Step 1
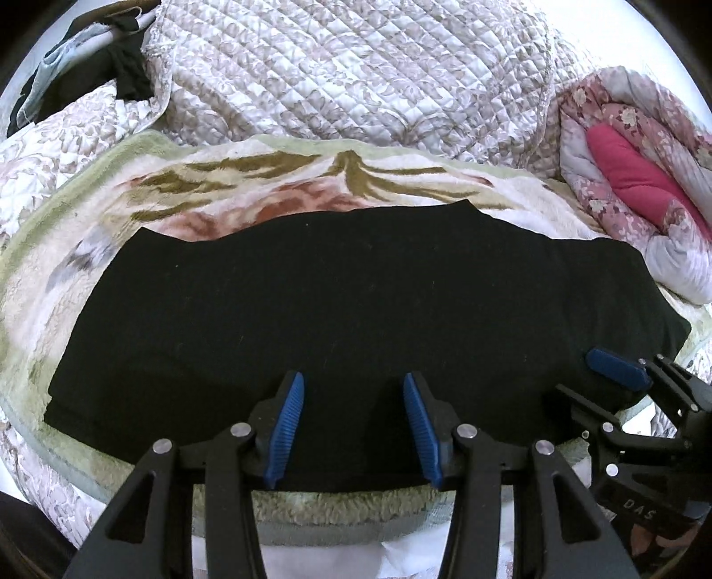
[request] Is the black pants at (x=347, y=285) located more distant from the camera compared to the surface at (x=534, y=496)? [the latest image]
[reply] yep
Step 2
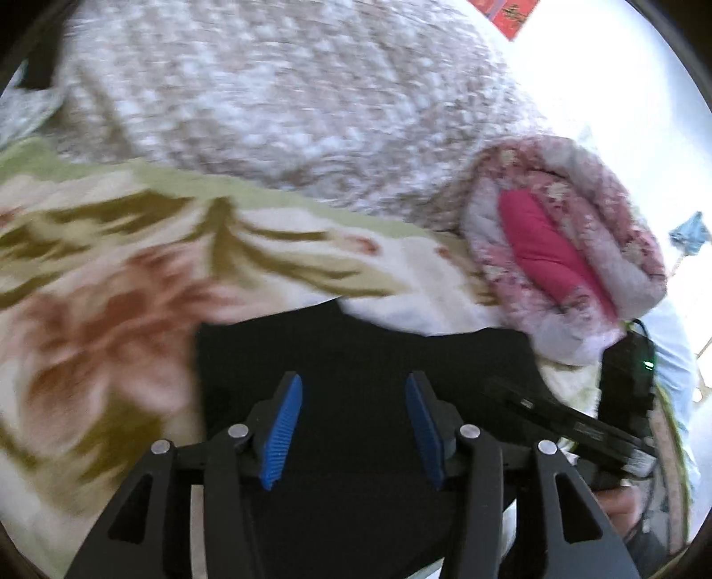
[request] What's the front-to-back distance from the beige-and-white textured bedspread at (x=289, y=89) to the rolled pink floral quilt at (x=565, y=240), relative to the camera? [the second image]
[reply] about 72 mm
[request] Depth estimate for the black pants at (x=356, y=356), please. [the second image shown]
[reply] about 226 mm
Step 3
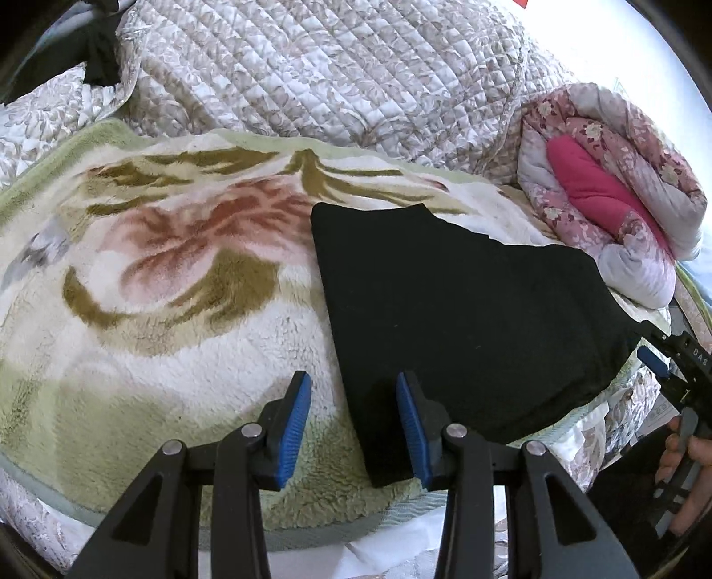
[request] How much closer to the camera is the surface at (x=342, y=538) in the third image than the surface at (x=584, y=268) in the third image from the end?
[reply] 122 mm
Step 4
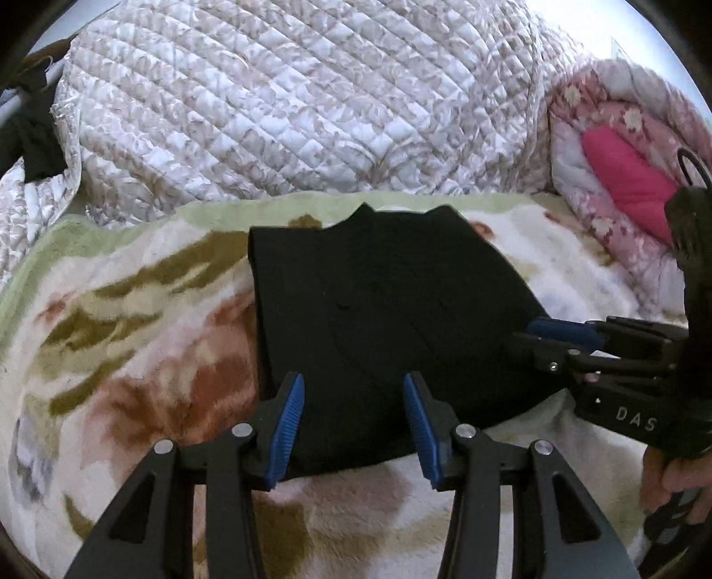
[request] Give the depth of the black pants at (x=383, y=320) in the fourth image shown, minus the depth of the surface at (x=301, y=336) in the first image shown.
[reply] 23 mm
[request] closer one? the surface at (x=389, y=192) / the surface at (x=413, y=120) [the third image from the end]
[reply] the surface at (x=413, y=120)
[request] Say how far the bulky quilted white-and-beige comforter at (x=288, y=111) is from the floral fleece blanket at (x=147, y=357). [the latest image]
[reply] about 331 mm
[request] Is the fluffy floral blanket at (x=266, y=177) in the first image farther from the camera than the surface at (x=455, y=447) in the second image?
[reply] yep
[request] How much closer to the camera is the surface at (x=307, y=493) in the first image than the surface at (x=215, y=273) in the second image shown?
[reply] 139 mm
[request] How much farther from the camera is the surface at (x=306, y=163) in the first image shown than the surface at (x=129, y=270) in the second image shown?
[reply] 156 mm
